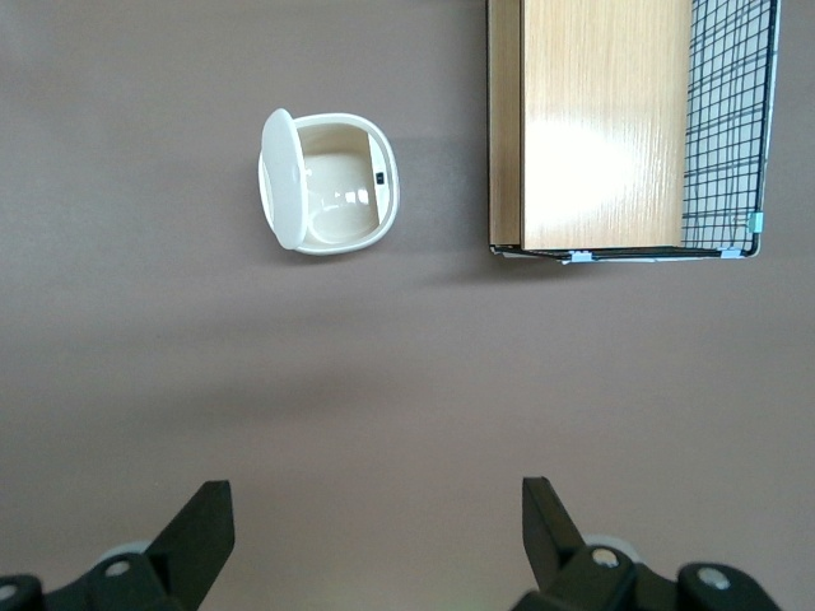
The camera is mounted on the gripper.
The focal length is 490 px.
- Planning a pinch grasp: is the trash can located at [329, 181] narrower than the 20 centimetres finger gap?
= Yes.
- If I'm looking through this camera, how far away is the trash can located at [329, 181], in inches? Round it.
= 23
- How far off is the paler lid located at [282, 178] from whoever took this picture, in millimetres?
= 451
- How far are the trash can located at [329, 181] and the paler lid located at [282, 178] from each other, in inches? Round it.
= 6
